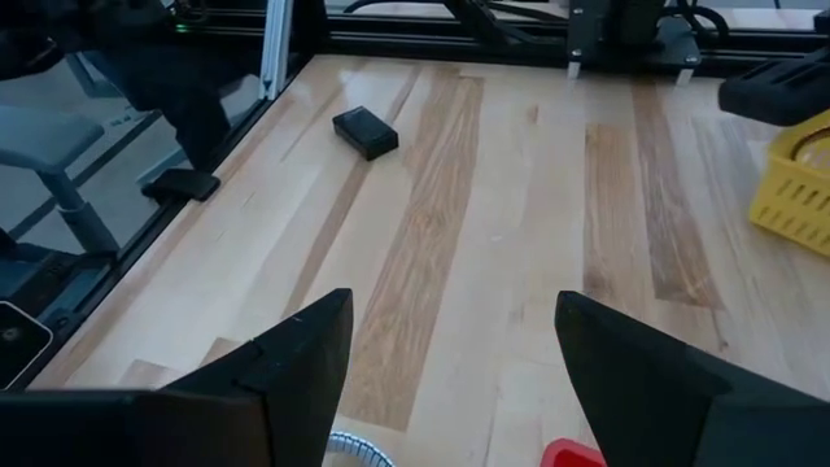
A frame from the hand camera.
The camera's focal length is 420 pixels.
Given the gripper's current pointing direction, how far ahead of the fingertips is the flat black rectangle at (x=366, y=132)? It's 28.9 cm.
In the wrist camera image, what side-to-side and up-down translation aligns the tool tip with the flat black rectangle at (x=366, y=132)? I'd say 5.6 cm left and 1.0 cm up.
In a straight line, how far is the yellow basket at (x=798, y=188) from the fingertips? 26.5 cm, roughly.
